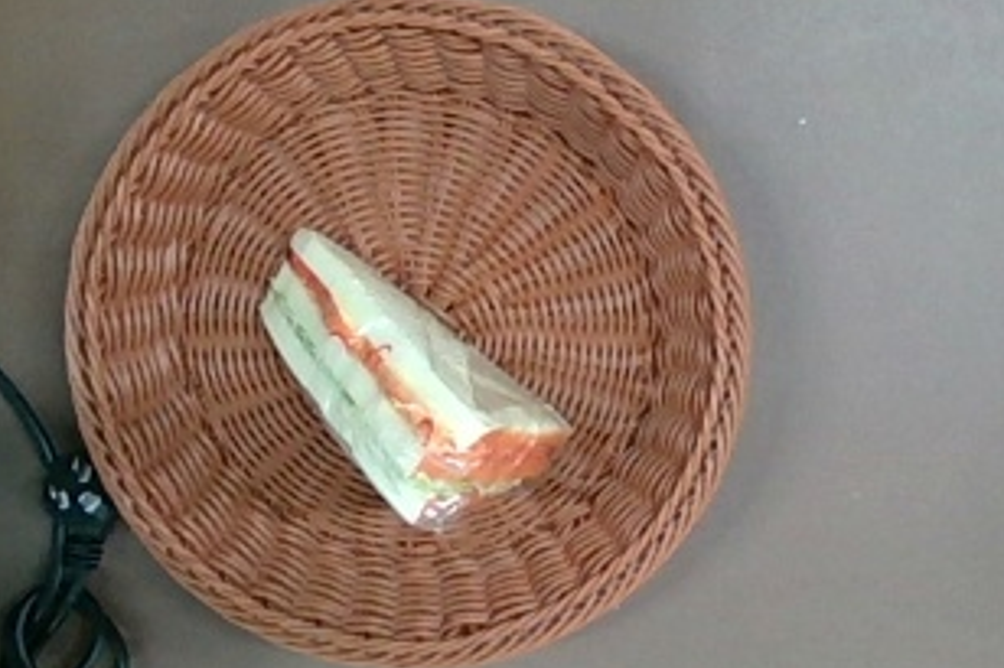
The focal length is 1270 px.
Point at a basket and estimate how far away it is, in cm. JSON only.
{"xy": [444, 135], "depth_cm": 56.9}
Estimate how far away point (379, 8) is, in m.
0.522
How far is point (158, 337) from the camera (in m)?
0.570
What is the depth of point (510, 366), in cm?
58.2
